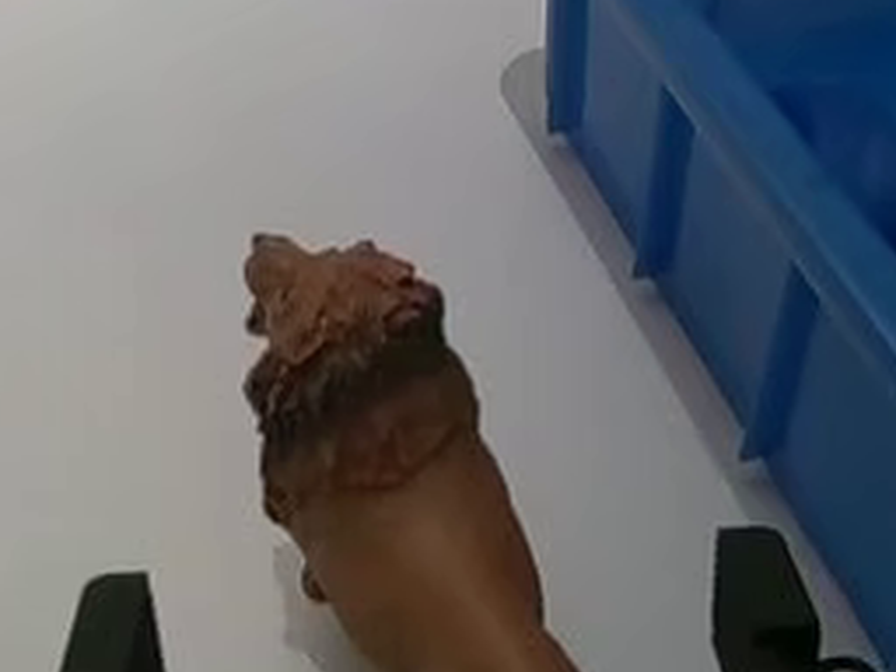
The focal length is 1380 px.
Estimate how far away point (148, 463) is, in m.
0.251
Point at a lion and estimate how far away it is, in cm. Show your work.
Pixel: (411, 554)
Endpoints: (317, 602), (520, 524)
Span in the image = √((520 − 317)² + (602 − 524)²) = 217 px
Real span ≈ 2.8 cm
Depth = focal length × real span ÷ span in the image = 1380 × 2.8 ÷ 217 = 17.8 cm
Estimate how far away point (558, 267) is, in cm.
28.6
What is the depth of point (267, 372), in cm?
17.8
